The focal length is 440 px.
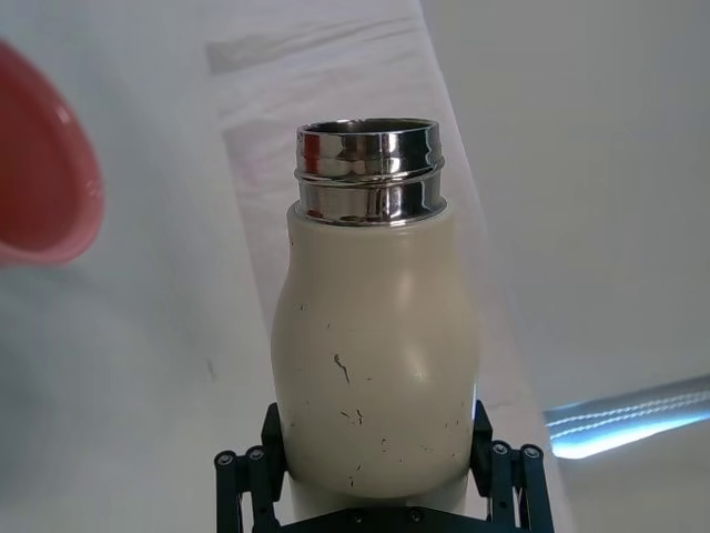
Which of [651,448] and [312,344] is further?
[651,448]

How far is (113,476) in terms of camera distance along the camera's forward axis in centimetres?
23.4

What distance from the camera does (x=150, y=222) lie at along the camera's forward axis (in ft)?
1.110

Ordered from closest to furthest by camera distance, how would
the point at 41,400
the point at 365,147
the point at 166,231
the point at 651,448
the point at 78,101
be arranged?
the point at 365,147
the point at 41,400
the point at 78,101
the point at 166,231
the point at 651,448

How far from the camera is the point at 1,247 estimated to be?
109 millimetres

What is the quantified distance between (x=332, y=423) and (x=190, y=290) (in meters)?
0.281

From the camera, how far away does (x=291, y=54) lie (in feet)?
2.080

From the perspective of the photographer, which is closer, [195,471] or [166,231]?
[195,471]

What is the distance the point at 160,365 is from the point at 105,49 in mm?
251

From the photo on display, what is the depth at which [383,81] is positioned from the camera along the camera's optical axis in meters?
0.616

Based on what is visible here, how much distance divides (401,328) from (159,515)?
0.761 ft

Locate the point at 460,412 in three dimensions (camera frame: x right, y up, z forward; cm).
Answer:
(3.3, -4.5, 14.0)

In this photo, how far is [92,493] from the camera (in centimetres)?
21.7

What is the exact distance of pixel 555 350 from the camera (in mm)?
713

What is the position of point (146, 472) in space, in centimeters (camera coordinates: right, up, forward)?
(-12.7, -11.9, 26.0)

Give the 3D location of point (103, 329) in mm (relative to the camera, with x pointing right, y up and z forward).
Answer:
(-151, -33, 257)

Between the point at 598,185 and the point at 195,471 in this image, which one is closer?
the point at 195,471

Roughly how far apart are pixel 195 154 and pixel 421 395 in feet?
1.381

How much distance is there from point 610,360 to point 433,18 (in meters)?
0.602

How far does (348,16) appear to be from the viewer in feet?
2.068

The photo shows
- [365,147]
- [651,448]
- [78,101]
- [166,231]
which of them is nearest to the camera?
[365,147]

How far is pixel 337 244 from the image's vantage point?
116 mm

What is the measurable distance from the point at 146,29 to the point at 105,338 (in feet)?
1.081
